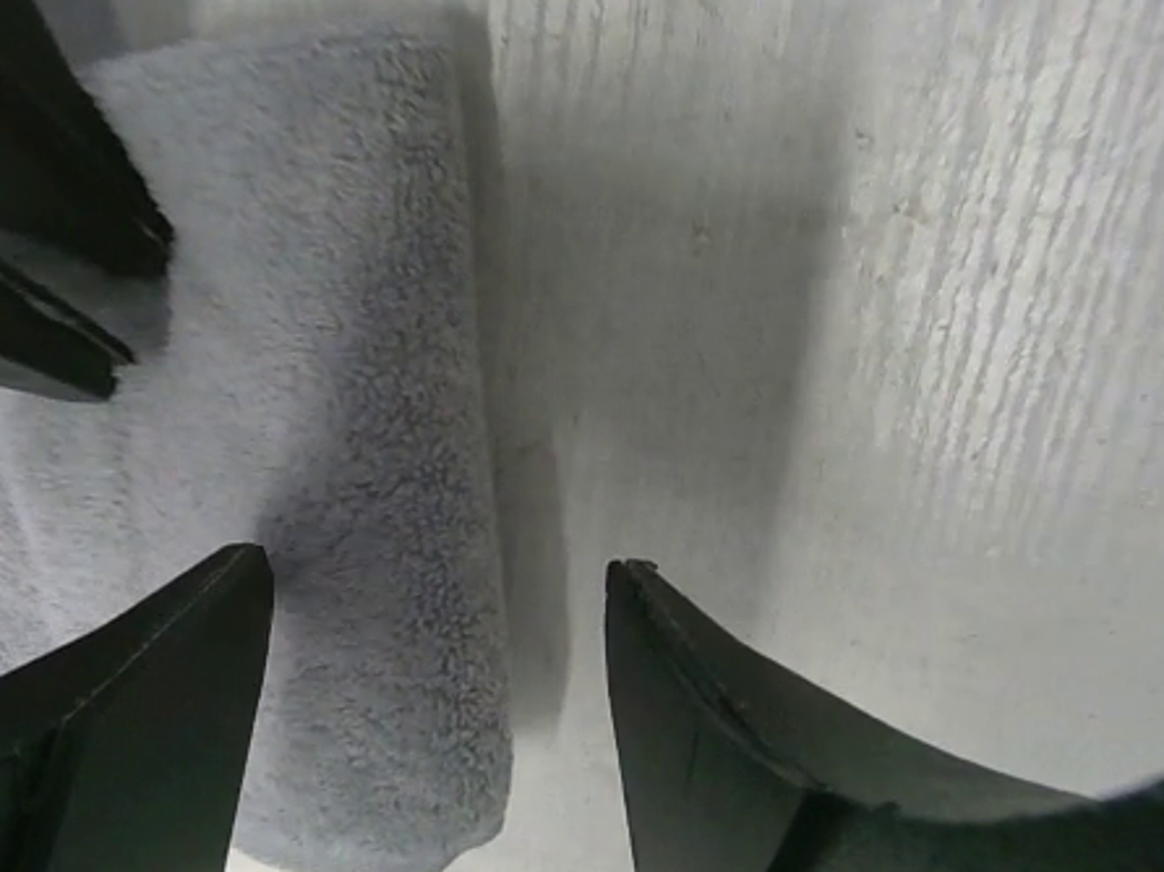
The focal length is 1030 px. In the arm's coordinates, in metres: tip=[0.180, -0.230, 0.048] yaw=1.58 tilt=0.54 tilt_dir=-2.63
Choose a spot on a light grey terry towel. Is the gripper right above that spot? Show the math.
Light grey terry towel: at (301, 419)
Going straight down, the gripper lands at: (453, 543)
Offset right in the image ≈ -0.024 m
Offset up in the image ≈ 0.018 m
Image right, in the arm's axes = (cos(yaw), sin(yaw)) = (cos(1.58), sin(1.58)) = (-0.009, 1.000)
Image up, in the arm's axes = (-sin(yaw), cos(yaw)) = (-1.000, -0.009)
Move = offset right × image right + offset up × image up = -0.024 × (-0.009, 1.000) + 0.018 × (-1.000, -0.009) = (-0.018, -0.024) m
Goal = tip + move = (0.180, -0.230) + (-0.018, -0.024) = (0.162, -0.254) m
Length of the move = √((-0.018)² + (-0.024)²) = 0.030 m
Lined up (within 0.02 m)? 0.030 ≥ 0.02, so no
